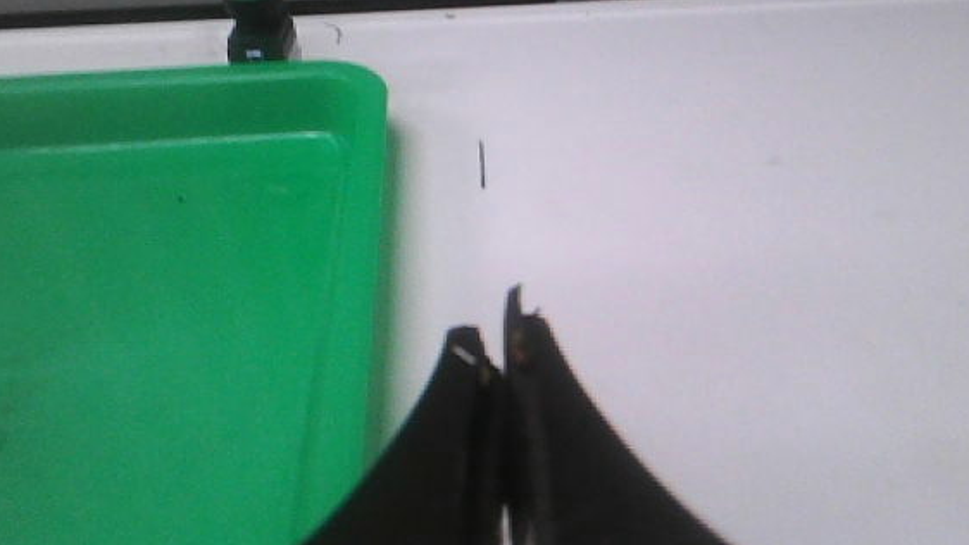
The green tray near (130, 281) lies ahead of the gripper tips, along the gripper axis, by 196 mm.
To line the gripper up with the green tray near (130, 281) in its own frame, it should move 143 mm left and 92 mm down.
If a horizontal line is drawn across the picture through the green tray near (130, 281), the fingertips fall below it.
